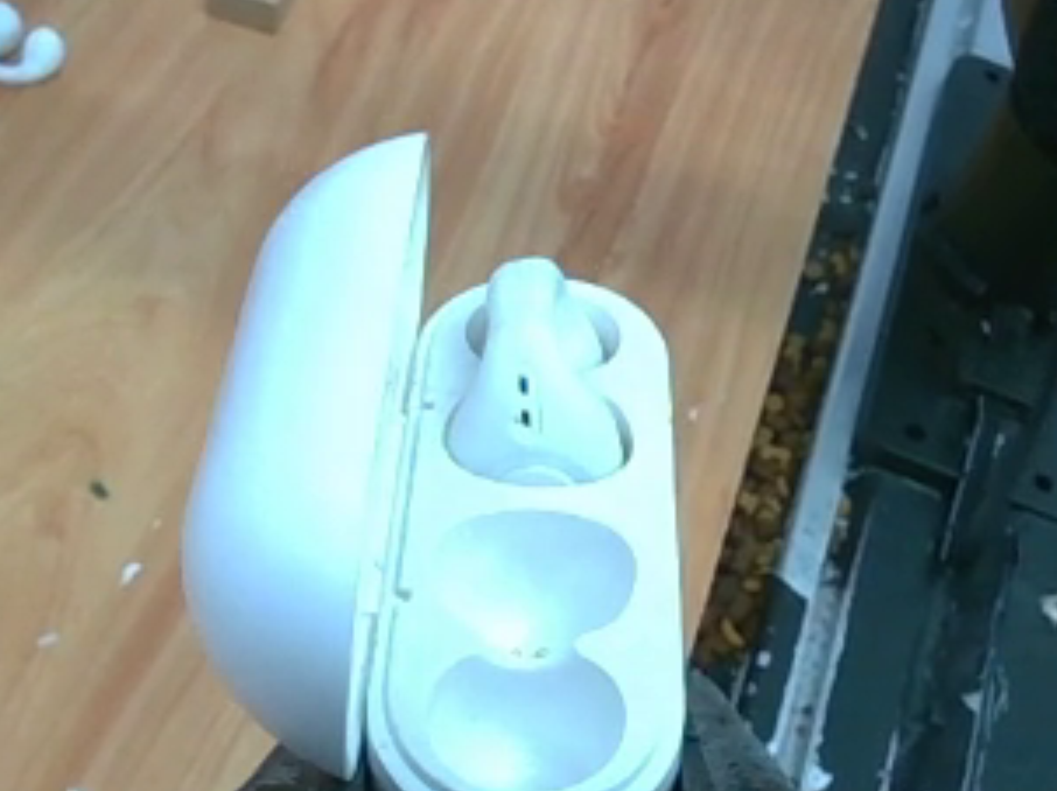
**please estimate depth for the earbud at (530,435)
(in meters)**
0.127 m

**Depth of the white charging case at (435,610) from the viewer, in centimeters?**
11.6 cm

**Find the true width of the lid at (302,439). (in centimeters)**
1.3 cm

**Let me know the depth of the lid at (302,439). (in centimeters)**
10.5 cm

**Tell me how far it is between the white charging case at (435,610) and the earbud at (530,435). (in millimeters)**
19 mm

